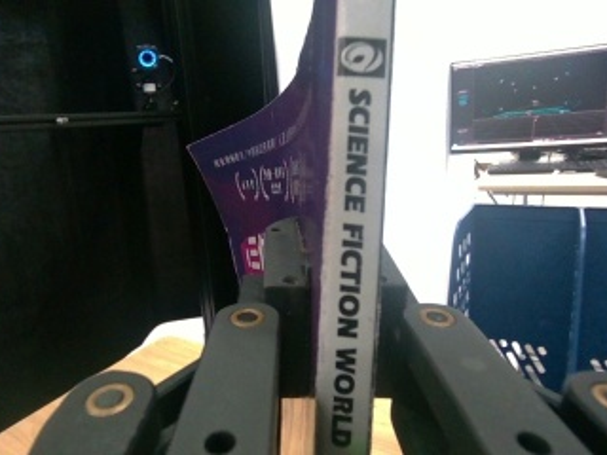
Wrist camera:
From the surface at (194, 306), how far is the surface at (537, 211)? 1.60 m
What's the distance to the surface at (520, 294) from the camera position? 0.39 m
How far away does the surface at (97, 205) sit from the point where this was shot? 1.39 m
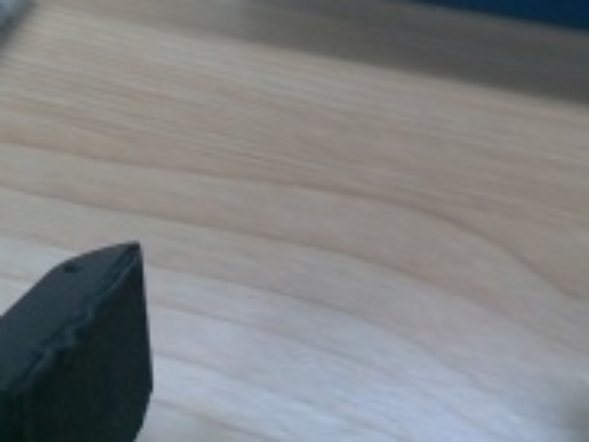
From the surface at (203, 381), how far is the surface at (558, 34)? 0.11 m
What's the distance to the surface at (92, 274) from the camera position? 0.08 m
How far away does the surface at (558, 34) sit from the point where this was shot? 0.16 m
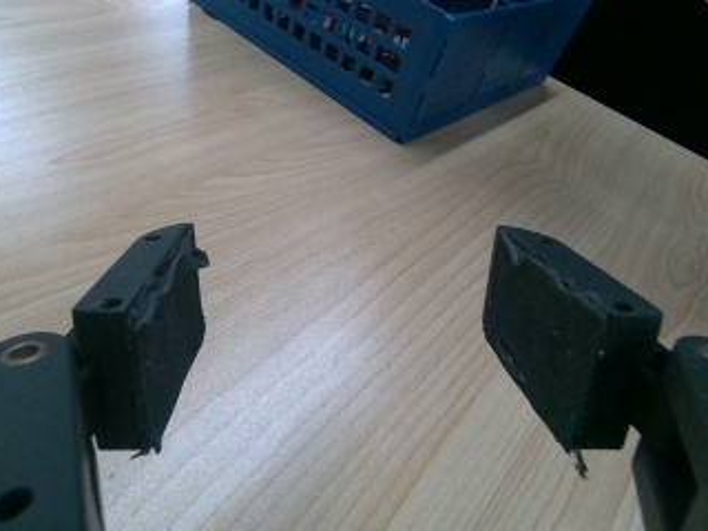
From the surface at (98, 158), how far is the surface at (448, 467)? 0.23 m
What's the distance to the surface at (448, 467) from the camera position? 0.19 m
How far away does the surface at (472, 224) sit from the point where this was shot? 0.30 m
